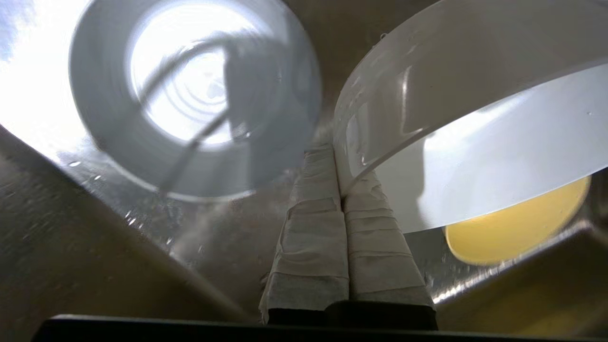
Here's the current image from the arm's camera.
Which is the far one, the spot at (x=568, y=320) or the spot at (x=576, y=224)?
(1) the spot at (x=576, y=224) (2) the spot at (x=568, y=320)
1
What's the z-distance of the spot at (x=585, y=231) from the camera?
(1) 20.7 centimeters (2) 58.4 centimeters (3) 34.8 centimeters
3
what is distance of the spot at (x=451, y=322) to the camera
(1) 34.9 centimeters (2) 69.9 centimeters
1
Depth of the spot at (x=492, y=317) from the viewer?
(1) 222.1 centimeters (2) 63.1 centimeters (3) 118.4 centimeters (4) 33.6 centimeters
4
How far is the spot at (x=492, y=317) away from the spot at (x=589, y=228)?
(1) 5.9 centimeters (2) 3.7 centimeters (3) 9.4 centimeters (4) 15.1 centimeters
4
